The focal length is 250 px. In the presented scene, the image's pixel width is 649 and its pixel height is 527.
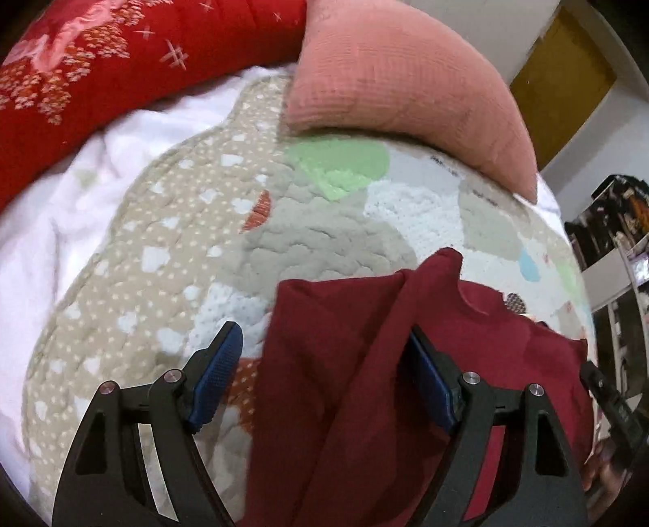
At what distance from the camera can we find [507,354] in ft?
0.408

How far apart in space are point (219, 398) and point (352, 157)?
196 millimetres

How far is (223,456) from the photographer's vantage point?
0.275 feet

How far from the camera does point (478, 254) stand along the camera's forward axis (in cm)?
20.3

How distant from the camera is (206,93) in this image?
0.723 ft

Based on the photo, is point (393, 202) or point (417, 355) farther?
point (393, 202)

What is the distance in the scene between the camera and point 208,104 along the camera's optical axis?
0.203 meters

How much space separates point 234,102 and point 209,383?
24.5cm

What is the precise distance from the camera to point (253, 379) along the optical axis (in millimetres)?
110

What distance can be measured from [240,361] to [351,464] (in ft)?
0.235

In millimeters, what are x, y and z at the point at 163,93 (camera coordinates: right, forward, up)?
(-162, 170, 174)

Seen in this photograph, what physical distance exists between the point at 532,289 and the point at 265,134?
32.0cm

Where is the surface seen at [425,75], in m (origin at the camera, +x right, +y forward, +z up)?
(0.091, 0.164, 0.169)

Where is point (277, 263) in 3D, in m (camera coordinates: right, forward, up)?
(-0.027, 0.143, 0.000)

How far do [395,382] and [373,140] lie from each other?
206mm

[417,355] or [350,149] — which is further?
[350,149]

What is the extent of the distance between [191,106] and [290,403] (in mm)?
273

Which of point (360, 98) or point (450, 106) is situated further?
point (450, 106)

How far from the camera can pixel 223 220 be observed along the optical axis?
0.472 ft

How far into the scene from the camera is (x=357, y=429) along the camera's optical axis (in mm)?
88

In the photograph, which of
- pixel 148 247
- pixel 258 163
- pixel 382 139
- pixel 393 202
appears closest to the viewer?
pixel 148 247

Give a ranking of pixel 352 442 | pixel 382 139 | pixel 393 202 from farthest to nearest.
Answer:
pixel 382 139 → pixel 393 202 → pixel 352 442

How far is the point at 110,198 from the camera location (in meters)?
0.121
